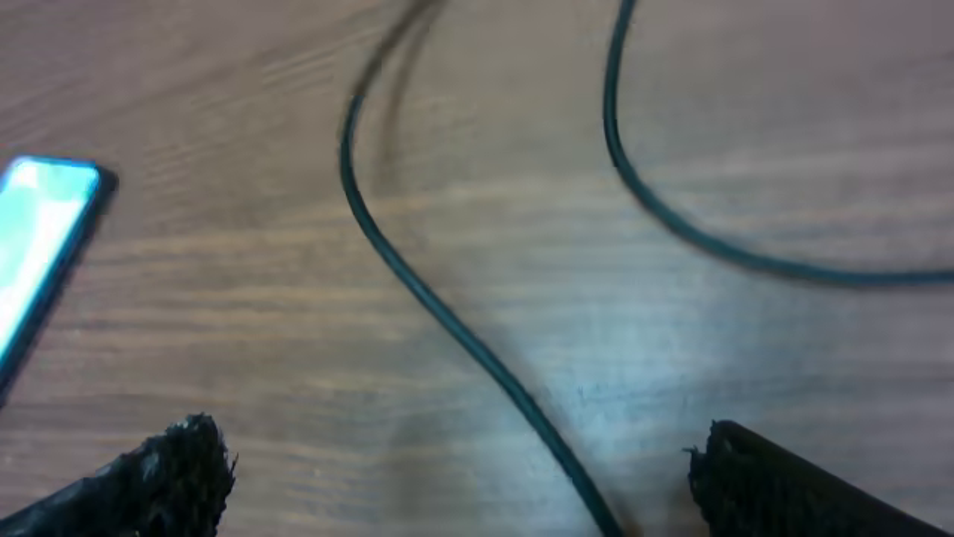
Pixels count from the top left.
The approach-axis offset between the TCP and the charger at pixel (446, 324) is 0.067 m.
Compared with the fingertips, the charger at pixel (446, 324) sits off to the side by 0.009 m to the left.
